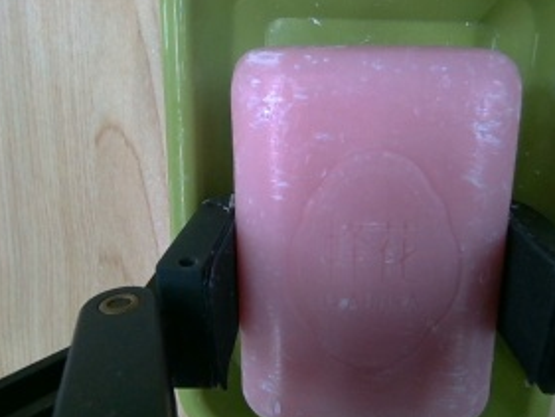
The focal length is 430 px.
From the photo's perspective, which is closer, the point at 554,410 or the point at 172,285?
the point at 172,285

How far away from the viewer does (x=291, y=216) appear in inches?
2.86

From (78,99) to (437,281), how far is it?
0.401 ft

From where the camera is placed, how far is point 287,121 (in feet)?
0.230

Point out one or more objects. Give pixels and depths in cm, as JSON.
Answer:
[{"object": "soap", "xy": [376, 240], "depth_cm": 7.0}, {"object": "green dish", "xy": [196, 99], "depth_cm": 10.1}]

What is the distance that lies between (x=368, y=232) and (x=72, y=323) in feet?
0.426

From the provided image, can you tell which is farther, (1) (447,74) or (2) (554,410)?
(2) (554,410)

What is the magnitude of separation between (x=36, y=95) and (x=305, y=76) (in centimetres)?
10.9

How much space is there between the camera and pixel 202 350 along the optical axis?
0.073 meters

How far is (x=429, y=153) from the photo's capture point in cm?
6.7

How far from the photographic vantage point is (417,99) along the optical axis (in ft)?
0.218

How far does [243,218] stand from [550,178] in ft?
0.218

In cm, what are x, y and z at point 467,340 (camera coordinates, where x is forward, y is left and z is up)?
(7.3, -3.4, -2.4)

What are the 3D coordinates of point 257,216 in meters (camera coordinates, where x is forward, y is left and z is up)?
(0.075, 0.003, -0.001)

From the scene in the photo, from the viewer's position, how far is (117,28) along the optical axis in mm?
133

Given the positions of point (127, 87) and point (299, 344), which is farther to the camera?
point (127, 87)

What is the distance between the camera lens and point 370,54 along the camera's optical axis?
7.0 cm

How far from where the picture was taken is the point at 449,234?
7.0 centimetres
